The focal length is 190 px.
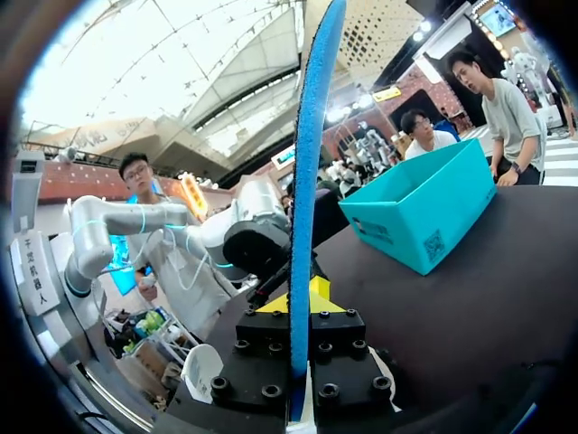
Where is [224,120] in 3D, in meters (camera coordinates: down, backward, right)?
(-3.448, -5.411, -2.616)

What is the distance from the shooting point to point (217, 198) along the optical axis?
6534mm

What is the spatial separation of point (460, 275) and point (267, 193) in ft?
1.319

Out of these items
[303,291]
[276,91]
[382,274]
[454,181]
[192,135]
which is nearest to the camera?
[303,291]

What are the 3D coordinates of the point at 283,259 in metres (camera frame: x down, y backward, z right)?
(0.054, -0.268, -0.026)

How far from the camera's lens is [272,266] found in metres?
0.274

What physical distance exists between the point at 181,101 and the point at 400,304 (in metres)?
5.897

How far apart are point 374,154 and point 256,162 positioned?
4.679m

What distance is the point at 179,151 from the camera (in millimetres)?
4909

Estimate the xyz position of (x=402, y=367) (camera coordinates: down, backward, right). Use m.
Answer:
(0.170, -0.150, 0.118)

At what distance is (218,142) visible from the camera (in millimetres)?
6037

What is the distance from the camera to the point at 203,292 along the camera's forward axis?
2.680 feet

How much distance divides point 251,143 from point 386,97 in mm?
5177

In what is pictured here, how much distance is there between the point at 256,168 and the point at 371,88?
5.346 metres

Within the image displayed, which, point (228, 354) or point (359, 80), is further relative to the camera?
point (359, 80)

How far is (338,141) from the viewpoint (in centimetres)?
641.1

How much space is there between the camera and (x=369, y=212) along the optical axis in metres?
0.372

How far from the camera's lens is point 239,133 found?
6.293m

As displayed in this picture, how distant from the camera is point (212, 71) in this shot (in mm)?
3481

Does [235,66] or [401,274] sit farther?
[235,66]

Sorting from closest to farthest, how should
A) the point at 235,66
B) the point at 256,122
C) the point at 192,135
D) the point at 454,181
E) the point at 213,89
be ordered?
the point at 454,181, the point at 235,66, the point at 213,89, the point at 192,135, the point at 256,122

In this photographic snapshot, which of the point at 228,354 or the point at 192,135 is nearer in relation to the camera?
the point at 228,354

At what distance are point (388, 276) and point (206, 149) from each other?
7.089 metres
